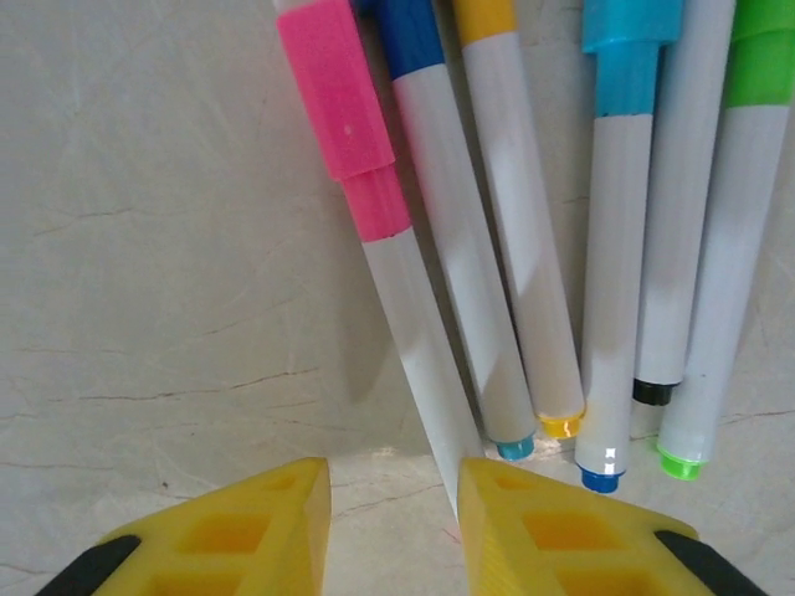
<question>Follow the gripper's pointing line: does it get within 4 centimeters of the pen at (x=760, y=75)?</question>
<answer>No.</answer>
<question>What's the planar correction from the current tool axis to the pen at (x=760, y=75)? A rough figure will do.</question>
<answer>Shift 6 centimeters right and 7 centimeters up.</answer>
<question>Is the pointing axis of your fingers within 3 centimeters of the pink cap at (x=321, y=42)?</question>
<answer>No.</answer>
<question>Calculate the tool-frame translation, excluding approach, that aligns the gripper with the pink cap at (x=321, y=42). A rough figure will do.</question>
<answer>1 centimeter to the left, then 7 centimeters up.</answer>
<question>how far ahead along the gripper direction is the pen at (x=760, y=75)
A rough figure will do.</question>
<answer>2 centimeters.</answer>
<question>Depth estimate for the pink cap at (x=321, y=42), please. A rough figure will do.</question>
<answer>7 centimeters.</answer>
